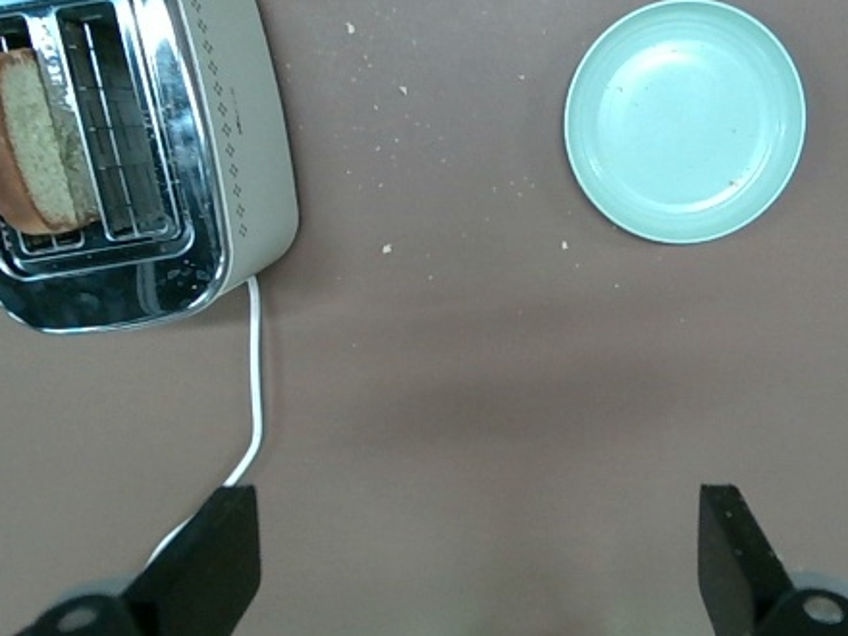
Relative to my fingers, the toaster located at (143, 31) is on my left.
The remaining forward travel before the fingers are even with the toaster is 27.8 centimeters.
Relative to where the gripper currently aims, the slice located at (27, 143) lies 26.3 centimeters left and 8.2 centimeters up.
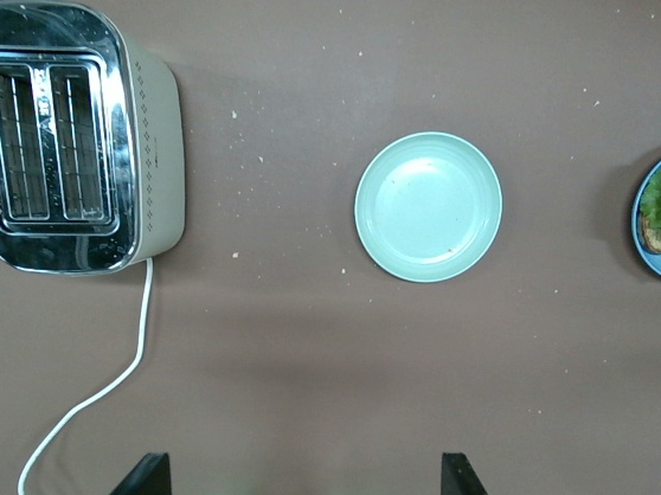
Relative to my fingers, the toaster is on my left.
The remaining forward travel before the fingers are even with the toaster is 29.3 centimeters.
